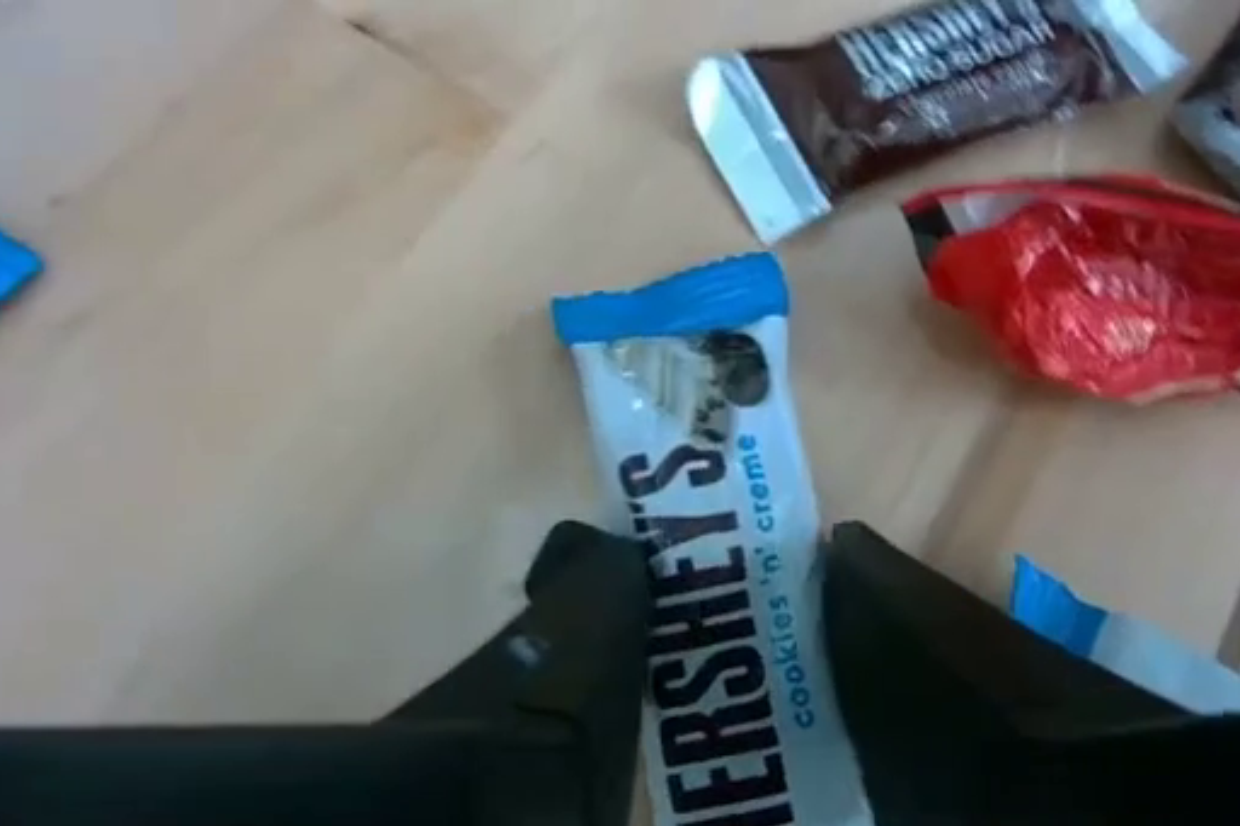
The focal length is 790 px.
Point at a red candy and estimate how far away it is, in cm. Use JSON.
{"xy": [1166, 289], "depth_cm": 9.2}
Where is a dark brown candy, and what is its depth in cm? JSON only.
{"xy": [923, 88], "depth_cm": 11.1}
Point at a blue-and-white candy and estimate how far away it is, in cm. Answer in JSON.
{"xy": [693, 415], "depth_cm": 9.3}
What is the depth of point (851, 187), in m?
0.111
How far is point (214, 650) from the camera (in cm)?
9.2
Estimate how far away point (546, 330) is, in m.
0.104
